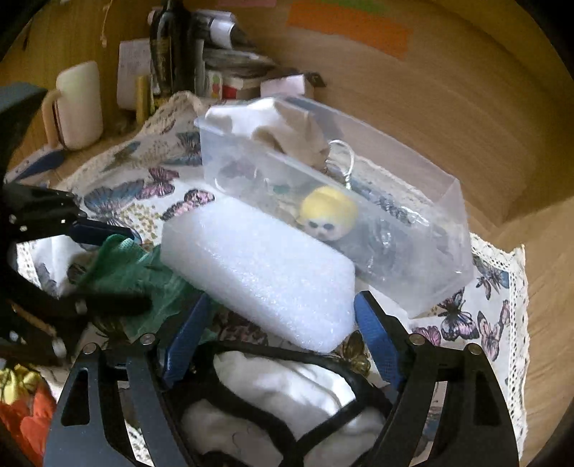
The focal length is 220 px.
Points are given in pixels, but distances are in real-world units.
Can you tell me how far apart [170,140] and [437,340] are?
15.33 inches

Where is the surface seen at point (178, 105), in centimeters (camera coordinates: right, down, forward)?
(-15.4, -19.6, 25.9)

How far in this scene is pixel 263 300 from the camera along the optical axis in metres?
0.105

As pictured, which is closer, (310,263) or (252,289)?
(252,289)

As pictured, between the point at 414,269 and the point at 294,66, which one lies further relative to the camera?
the point at 294,66

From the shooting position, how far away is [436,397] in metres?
0.106

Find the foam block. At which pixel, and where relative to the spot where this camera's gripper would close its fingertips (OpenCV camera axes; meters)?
(258, 266), offset (-0.013, -0.021, -0.012)

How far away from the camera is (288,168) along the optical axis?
14.6 cm

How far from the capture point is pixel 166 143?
0.820ft

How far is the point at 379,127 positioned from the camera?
12.47 inches

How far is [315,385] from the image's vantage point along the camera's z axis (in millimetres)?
99

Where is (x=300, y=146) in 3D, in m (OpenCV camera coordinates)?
(0.014, -0.069, 0.156)

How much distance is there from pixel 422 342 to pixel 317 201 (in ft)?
0.371

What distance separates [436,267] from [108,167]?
0.348m

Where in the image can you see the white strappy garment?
(287, 391)

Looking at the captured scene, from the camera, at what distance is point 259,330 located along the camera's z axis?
0.137 m

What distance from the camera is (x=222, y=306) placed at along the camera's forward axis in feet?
0.465

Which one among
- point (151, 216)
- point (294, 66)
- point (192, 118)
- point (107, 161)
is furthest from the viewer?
point (294, 66)
